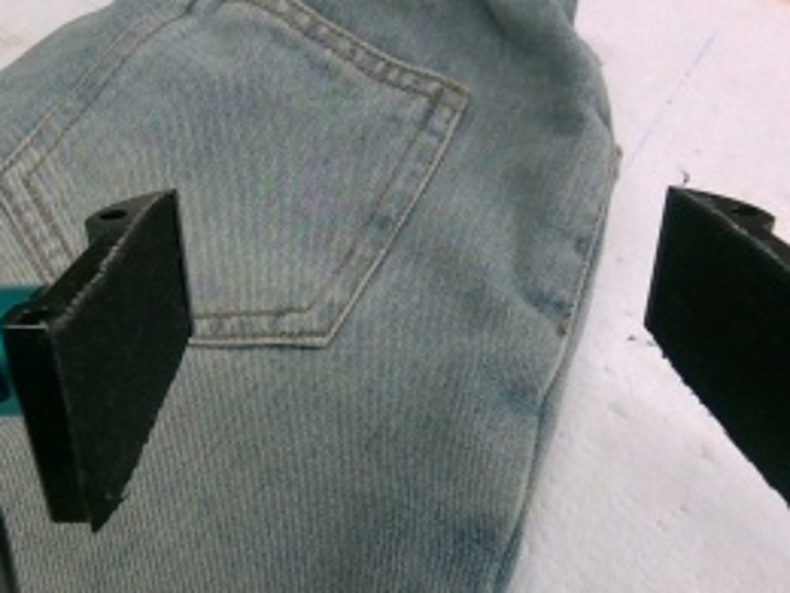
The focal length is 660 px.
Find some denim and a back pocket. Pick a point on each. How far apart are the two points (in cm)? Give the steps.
Denim: pixel (329, 74), depth ≈ 18.9 cm
Back pocket: pixel (241, 107), depth ≈ 18.1 cm
Offset in the image plane ≈ 2.6 cm
Depth offset = 18.9 − 18.1 = 0.8 cm
Distance = √(offset in the image plane² + depth offset²) = √(2.6² + 0.8²) = 2.7 cm
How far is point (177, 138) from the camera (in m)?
0.18
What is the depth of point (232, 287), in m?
0.17
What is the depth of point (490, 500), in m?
0.14
